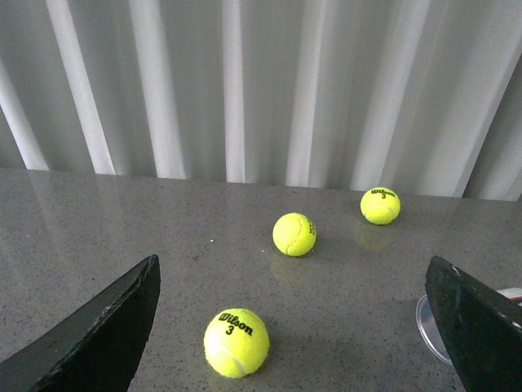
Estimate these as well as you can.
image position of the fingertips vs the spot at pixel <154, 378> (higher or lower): higher
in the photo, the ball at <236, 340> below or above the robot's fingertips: below
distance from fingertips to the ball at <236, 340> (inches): 9.7
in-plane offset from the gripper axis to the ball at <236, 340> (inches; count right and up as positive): [-1.2, -8.1]
